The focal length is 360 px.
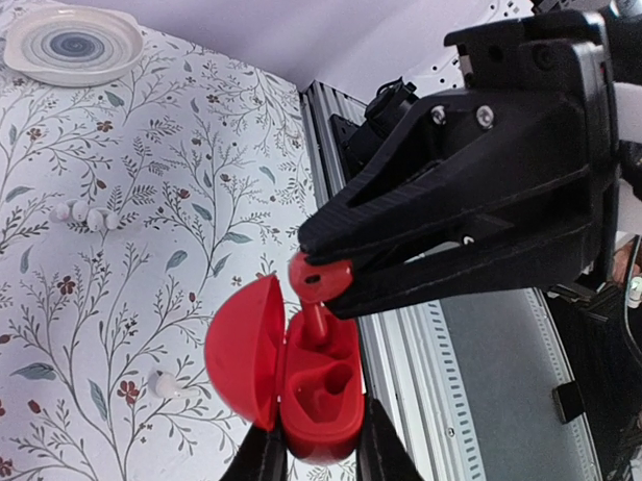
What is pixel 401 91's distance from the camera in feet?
1.356

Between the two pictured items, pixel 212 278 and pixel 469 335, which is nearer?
pixel 212 278

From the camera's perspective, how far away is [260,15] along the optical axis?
510mm

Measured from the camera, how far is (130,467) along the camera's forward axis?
17.0 centimetres

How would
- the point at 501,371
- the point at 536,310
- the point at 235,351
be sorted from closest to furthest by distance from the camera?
the point at 235,351 → the point at 501,371 → the point at 536,310

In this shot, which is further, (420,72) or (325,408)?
(420,72)

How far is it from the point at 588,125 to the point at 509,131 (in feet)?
0.079

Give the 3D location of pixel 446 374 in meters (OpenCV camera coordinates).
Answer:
(0.146, 0.156, 0.377)

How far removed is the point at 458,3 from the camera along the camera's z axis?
20.83 inches

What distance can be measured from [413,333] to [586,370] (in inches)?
25.42

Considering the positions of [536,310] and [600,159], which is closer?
[600,159]

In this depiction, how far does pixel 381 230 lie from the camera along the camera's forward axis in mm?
82

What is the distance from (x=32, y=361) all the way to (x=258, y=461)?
0.671 feet

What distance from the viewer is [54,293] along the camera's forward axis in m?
0.201

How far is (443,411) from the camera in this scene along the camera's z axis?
34.1 cm

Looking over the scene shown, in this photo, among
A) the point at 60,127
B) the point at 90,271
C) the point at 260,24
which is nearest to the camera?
the point at 90,271

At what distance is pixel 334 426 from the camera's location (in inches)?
2.90

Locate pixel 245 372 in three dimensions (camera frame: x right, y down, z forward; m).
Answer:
(-0.016, 0.029, 0.073)

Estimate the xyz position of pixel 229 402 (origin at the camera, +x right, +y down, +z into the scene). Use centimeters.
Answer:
(-2.0, 3.5, 7.0)

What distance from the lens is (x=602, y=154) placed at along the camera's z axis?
7.8 centimetres

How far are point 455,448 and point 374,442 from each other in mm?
332

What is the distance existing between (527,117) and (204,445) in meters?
0.252

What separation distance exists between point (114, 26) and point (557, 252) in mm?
552
